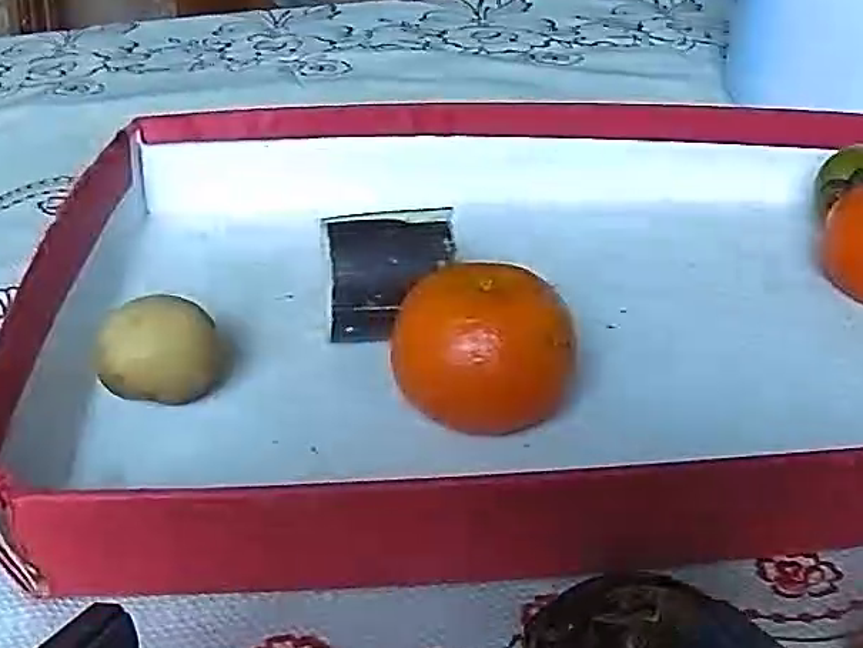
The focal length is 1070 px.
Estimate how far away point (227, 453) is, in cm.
24.2
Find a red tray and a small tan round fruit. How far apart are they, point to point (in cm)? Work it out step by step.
Red tray: pixel (749, 410), depth ~ 25.8 cm
Small tan round fruit: pixel (154, 346), depth ~ 24.4 cm
Gap in the image plane ~ 14.5 cm
Depth gap = 25.8 - 24.4 = 1.4 cm
Distance = sqrt(gap in the image plane**2 + depth gap**2) = sqrt(14.5**2 + 1.4**2) = 14.6 cm
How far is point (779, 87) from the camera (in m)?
0.453
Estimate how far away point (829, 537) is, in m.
0.210
